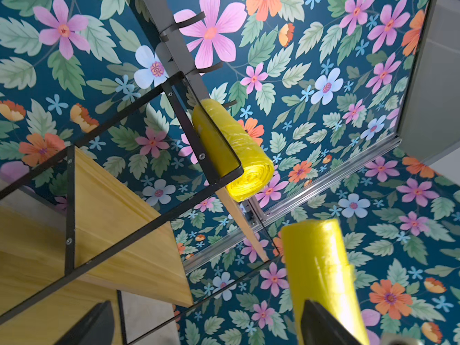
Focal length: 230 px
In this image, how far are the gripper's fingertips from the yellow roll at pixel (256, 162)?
17.5 centimeters
